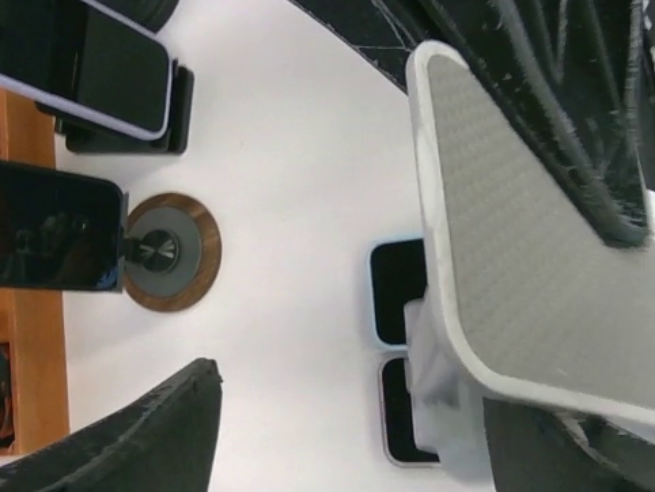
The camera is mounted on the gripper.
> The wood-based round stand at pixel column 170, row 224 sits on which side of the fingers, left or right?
left
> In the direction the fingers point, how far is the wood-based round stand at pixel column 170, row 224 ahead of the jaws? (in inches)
9.8
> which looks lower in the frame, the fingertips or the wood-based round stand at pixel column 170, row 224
the fingertips
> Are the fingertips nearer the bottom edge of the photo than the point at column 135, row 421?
no
